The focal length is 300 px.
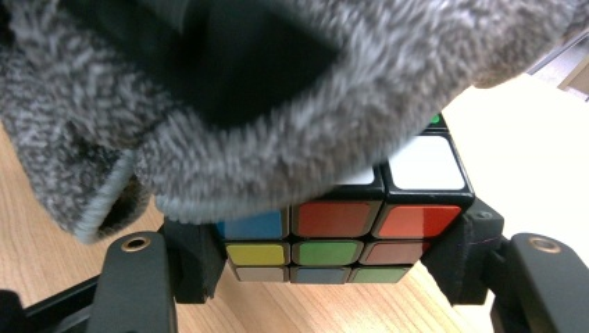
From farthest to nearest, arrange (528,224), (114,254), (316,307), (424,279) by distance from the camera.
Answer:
(528,224)
(424,279)
(316,307)
(114,254)

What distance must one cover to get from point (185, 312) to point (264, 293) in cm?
3.9

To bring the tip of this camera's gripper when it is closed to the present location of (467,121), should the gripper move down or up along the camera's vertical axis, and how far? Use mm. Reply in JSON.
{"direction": "up", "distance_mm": 51}

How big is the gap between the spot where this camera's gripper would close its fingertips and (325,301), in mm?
79

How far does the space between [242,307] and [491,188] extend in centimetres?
21.0

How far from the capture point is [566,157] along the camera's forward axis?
285 mm

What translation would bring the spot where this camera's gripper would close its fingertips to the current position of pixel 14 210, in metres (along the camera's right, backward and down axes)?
(-0.162, -0.052, 0.018)

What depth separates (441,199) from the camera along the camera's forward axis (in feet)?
0.228

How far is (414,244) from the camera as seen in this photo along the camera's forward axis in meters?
0.085

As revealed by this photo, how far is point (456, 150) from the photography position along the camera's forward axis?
7.7 cm

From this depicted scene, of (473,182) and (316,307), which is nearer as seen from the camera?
(316,307)

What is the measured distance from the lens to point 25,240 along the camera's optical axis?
154mm

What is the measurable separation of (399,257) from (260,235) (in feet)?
0.141

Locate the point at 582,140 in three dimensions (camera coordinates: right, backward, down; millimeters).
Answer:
(300, -311, -26)

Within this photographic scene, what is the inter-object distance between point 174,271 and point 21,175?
0.174 metres

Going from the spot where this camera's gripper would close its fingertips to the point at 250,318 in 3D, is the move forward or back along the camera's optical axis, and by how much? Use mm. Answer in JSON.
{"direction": "forward", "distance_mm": 34}

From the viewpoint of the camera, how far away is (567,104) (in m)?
0.362

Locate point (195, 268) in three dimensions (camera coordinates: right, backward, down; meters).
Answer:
(-0.024, -0.073, 0.025)

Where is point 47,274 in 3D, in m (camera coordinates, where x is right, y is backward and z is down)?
(-0.119, -0.145, 0.052)

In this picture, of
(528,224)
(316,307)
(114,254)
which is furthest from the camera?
(528,224)

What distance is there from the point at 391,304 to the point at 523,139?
24.0cm

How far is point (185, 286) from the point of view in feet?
0.242

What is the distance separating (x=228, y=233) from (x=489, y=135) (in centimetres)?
29.9

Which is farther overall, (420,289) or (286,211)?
(420,289)

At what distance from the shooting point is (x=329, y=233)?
0.262 ft

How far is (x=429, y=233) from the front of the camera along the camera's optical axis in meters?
0.080

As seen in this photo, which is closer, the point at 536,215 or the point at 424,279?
the point at 424,279
